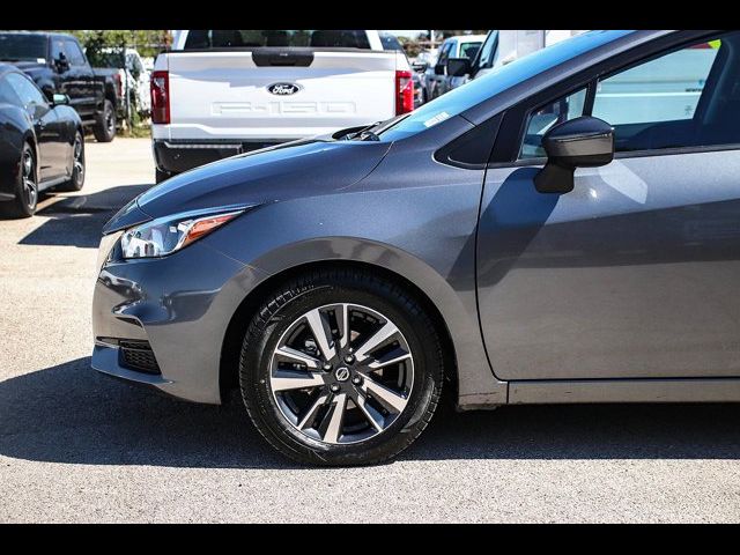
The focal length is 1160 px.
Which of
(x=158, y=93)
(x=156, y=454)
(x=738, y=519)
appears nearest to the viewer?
(x=738, y=519)

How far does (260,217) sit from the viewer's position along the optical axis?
14.2ft

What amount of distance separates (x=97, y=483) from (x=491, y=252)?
1.69 metres

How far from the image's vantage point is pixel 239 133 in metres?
9.10

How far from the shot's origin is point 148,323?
14.4 ft

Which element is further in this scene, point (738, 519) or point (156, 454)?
point (156, 454)

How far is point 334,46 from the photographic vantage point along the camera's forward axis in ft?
32.7

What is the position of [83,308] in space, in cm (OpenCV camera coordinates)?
(-179, 19, 724)

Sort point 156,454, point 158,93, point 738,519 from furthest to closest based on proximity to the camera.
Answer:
1. point 158,93
2. point 156,454
3. point 738,519

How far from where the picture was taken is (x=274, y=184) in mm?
4395

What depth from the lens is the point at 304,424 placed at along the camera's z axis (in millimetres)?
4430

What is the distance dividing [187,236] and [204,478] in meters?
0.91

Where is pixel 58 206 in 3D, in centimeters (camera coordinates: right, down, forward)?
(-330, -75, 1226)

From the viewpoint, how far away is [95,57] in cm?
2389

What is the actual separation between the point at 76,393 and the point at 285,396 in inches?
56.8

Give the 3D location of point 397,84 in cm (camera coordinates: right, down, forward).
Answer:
(21, -152, 916)

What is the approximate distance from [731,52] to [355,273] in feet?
5.86

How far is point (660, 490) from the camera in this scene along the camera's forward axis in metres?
4.19

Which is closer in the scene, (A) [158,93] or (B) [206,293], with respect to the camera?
(B) [206,293]

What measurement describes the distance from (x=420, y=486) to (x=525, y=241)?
981 millimetres

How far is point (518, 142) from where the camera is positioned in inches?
173

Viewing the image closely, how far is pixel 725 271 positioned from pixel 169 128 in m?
5.72
